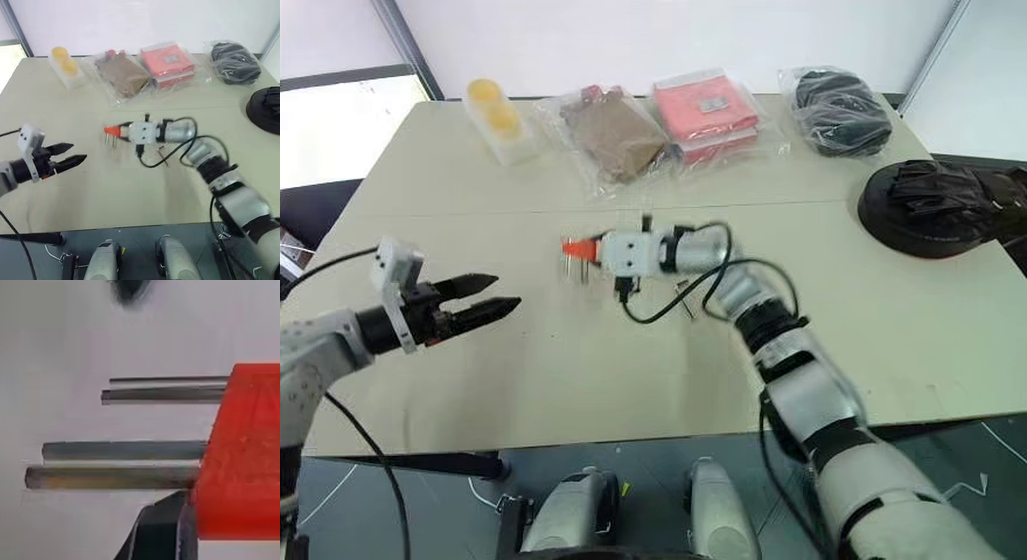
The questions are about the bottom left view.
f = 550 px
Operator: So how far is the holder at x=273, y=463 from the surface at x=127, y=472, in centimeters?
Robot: My estimate is 3.3 cm.
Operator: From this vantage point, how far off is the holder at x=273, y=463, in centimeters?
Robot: Close to 10.3 cm.
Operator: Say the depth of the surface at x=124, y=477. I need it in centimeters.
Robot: 11.9 cm, roughly.
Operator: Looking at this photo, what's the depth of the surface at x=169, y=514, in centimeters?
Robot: That's 8.4 cm.
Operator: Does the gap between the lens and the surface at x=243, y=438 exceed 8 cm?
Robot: Yes.
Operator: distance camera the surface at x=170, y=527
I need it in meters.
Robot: 0.080 m.
